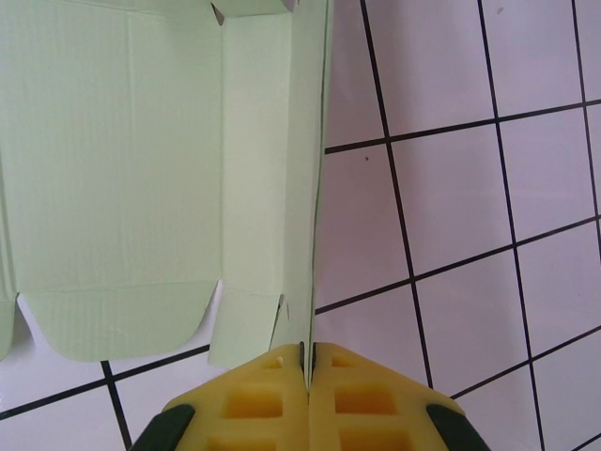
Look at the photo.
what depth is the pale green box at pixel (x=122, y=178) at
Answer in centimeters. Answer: 19.3
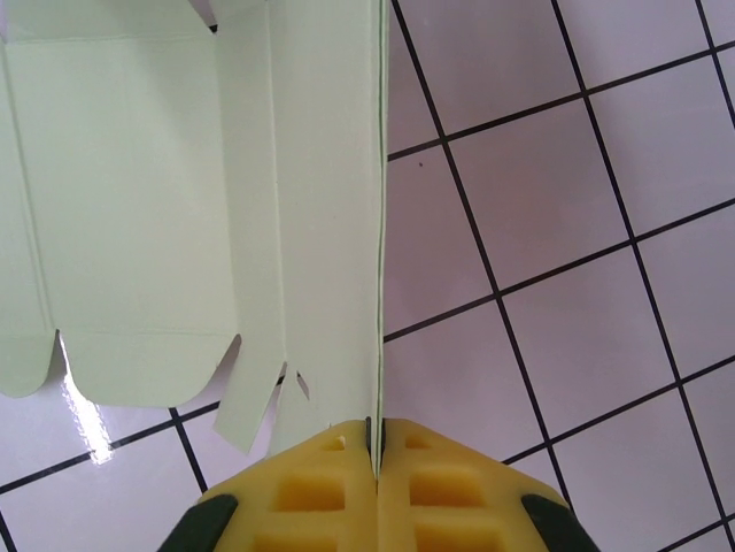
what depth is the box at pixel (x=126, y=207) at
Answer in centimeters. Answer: 22.0
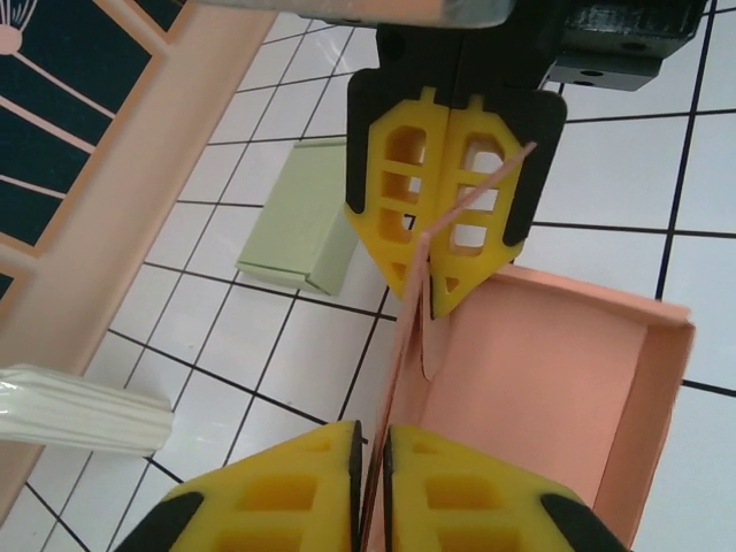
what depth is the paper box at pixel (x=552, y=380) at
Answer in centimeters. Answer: 22.5
